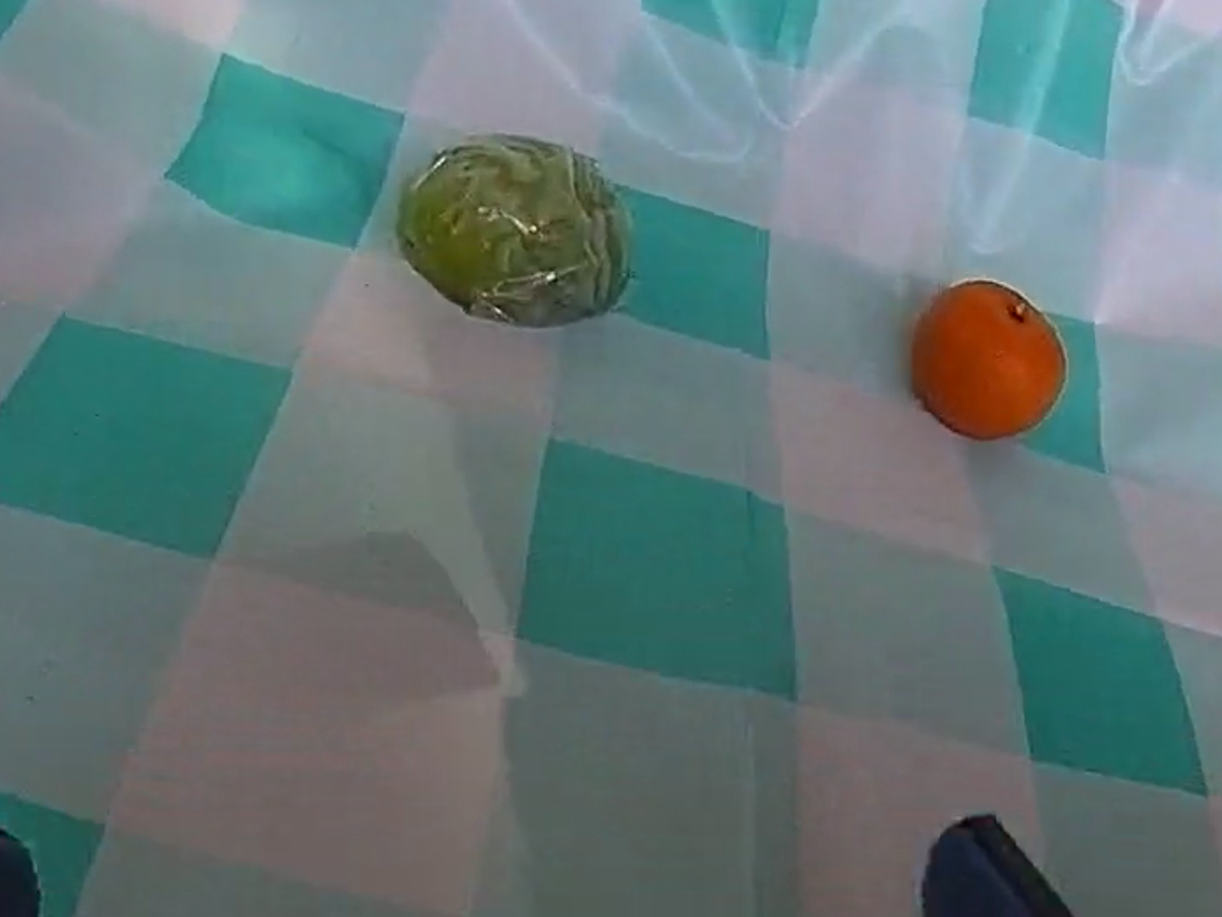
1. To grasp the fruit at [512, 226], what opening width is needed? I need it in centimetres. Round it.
6 cm.
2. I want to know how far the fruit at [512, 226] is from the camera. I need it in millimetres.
254 mm.
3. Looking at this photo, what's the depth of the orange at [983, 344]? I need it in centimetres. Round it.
26 cm.
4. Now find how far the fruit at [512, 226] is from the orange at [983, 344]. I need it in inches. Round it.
5 in.
